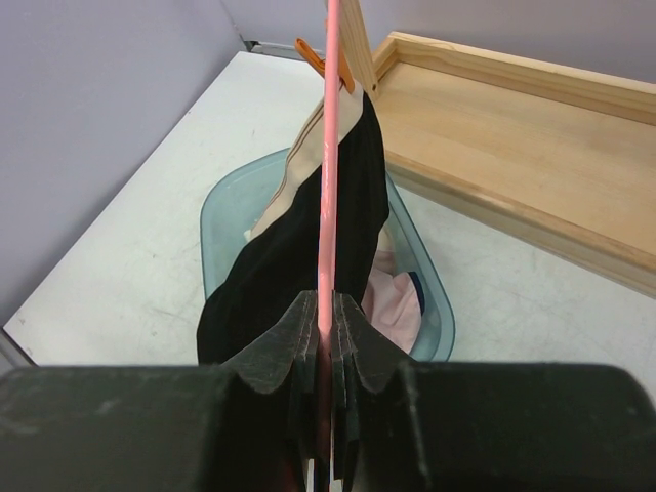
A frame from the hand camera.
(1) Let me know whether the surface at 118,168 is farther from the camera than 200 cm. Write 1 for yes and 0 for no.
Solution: 0
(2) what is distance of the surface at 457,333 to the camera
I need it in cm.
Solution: It's roughly 45.4 cm from the lens.
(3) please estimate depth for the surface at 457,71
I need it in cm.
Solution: I'd say 63.0 cm.
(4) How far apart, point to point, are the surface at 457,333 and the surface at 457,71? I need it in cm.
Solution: I'd say 41.7 cm.
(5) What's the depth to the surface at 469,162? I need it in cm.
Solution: The depth is 55.5 cm.
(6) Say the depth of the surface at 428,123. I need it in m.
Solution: Around 0.610 m.
